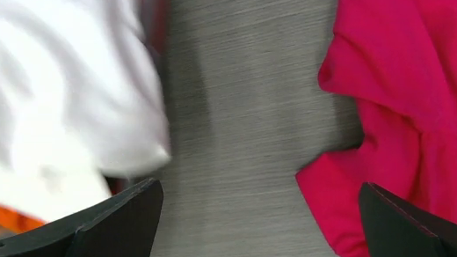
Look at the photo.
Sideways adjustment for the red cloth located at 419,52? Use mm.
right by 132 millimeters
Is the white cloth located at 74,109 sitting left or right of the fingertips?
left
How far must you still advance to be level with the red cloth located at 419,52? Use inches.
6.4 inches
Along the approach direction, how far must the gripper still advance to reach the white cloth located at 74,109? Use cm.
8.3 centimeters
